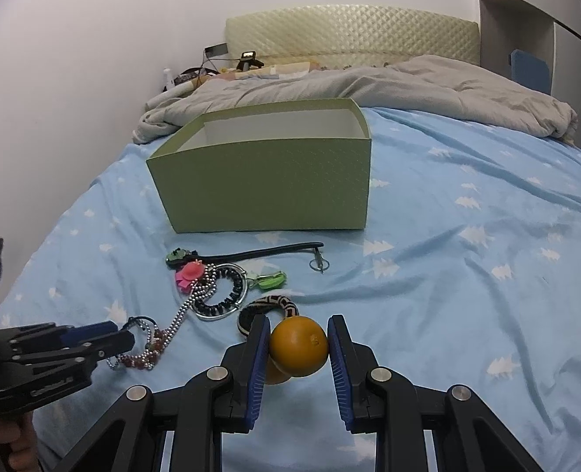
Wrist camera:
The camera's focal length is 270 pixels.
sensor-to-spot at pixel (231, 303) distance (mm) = 230
nearer to lens (the spot at pixel (492, 216) / the spot at pixel (273, 442)) = spot at pixel (273, 442)
camera proximity the spot at pixel (246, 189) vs the spot at pixel (84, 172) = spot at pixel (246, 189)
the spot at pixel (185, 361) depth (from camera) (mm) = 188
range to the spot at pixel (302, 224) (mm) = 296
dist the spot at pixel (273, 442) to the spot at pixel (231, 303) (mm) = 127
